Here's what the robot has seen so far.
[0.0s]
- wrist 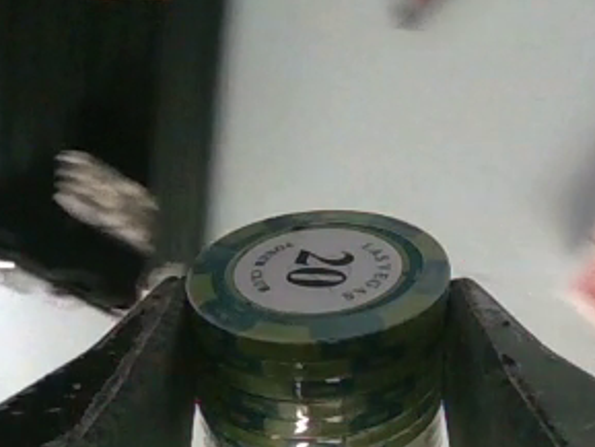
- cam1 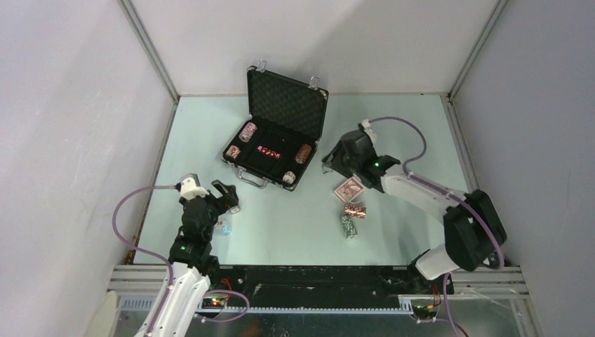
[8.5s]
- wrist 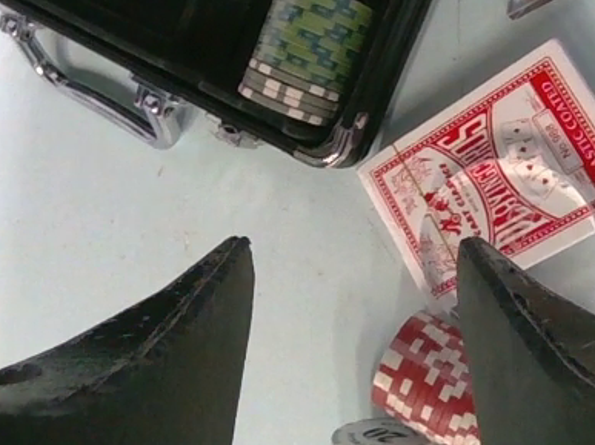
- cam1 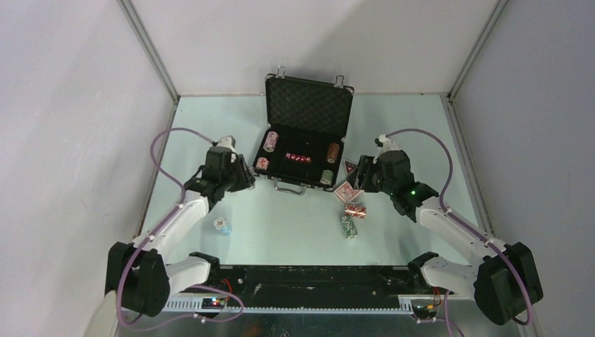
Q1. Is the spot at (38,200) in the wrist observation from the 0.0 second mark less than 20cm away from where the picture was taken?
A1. no

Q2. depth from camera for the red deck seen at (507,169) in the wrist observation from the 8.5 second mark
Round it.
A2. 23cm

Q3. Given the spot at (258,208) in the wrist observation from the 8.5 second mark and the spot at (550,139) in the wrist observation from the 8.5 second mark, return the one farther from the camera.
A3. the spot at (258,208) in the wrist observation from the 8.5 second mark

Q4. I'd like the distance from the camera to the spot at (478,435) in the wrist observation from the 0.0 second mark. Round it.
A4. 11cm

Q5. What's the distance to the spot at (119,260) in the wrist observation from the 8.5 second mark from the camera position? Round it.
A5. 35cm

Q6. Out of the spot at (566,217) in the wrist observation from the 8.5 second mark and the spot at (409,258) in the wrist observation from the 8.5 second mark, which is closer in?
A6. the spot at (566,217) in the wrist observation from the 8.5 second mark

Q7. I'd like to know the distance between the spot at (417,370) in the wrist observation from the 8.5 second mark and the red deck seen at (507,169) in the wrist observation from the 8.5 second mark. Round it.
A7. 8cm

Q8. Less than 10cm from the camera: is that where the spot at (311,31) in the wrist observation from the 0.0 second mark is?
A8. no

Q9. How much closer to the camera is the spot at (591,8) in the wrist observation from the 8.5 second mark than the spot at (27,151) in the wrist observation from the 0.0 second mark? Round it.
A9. 11cm

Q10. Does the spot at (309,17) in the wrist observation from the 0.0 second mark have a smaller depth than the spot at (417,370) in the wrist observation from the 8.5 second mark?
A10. no

